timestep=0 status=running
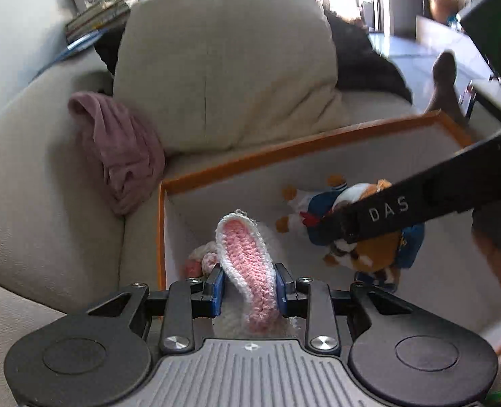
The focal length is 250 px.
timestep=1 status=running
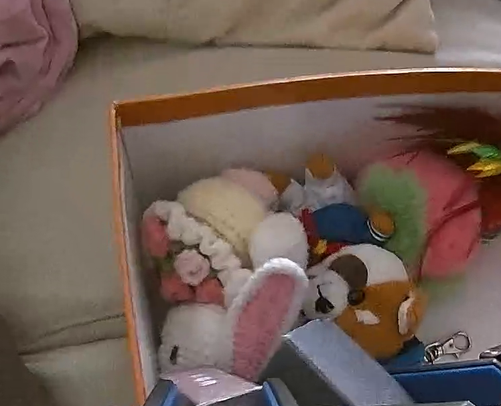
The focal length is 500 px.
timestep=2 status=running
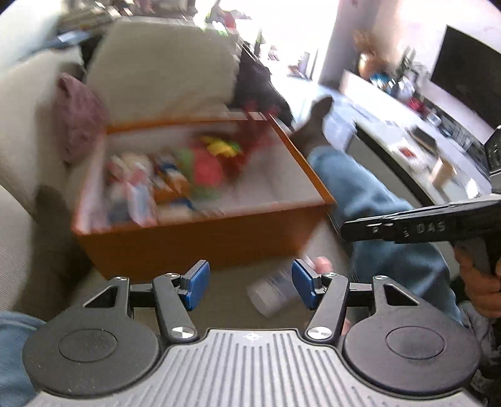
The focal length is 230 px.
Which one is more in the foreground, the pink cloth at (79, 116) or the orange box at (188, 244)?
the orange box
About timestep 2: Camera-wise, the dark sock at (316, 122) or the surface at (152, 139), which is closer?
the surface at (152, 139)
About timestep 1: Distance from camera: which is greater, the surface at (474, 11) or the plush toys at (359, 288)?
the surface at (474, 11)
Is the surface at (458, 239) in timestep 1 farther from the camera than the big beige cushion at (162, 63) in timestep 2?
no
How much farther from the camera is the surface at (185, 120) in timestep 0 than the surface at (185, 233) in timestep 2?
6.0 inches
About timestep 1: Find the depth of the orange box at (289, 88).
8.9 inches
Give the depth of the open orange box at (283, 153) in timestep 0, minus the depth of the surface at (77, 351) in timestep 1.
-2.7 inches
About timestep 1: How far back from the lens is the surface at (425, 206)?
9.5 inches
